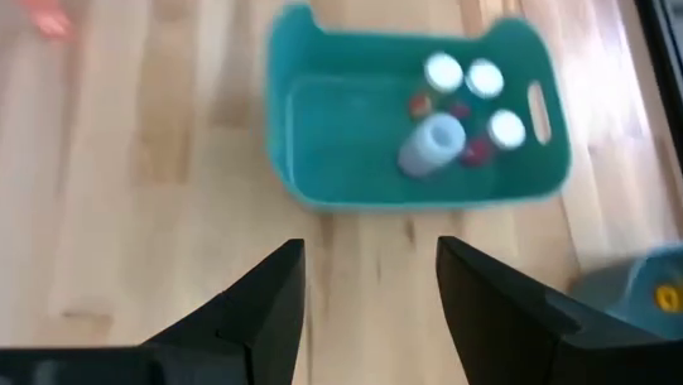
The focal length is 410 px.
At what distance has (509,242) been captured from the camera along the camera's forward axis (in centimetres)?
33.4

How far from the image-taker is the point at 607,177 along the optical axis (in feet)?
1.197

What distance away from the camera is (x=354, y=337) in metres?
0.295

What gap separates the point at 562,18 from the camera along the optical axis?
403mm

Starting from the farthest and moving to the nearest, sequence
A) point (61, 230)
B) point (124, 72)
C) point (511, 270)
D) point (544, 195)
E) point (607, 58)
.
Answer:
point (607, 58)
point (124, 72)
point (61, 230)
point (544, 195)
point (511, 270)

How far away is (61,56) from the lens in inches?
12.24

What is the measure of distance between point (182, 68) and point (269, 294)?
0.299 meters

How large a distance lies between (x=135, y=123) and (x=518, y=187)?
11.41 inches

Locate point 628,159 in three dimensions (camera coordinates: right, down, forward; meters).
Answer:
(0.263, -0.030, 0.373)

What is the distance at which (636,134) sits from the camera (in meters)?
0.382

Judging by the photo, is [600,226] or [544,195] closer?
[544,195]

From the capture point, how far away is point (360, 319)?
30.0 centimetres

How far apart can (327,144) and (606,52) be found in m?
0.300

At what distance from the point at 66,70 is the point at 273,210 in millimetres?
191

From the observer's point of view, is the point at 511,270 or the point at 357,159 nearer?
the point at 511,270

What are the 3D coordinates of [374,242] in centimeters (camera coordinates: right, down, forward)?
(2.5, 3.9, 31.6)

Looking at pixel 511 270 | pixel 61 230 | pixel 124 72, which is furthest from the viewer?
pixel 124 72

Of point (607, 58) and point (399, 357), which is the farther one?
point (607, 58)

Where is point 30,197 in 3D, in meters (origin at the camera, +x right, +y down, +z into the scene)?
(-0.216, 0.004, 0.283)

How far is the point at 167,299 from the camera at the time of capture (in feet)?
0.923

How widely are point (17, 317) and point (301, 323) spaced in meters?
0.267

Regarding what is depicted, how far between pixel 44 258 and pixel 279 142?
178mm

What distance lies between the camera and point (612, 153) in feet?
1.221
